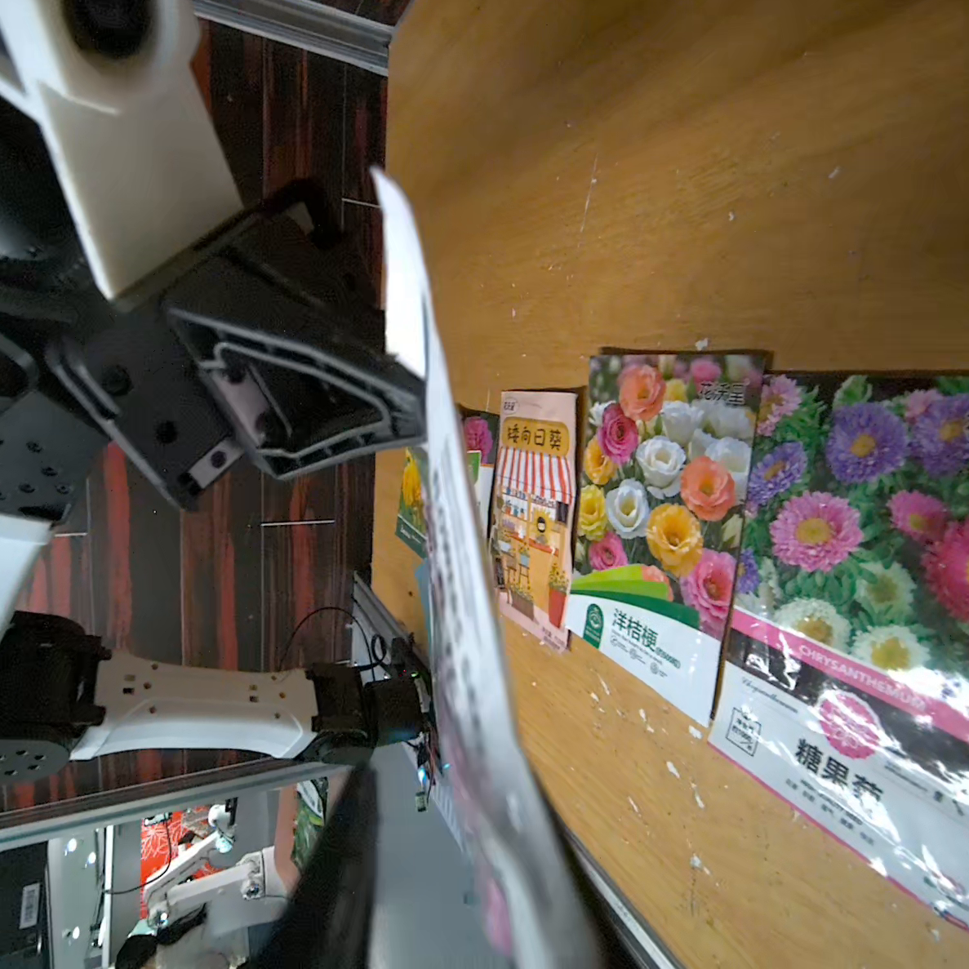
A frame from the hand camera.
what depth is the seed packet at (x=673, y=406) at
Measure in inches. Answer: I'd estimate 11.8 in.
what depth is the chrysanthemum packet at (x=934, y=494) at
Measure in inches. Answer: I'd estimate 7.6 in.
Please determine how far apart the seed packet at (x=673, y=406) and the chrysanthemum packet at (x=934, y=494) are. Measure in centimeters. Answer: I'd say 12.2 cm.
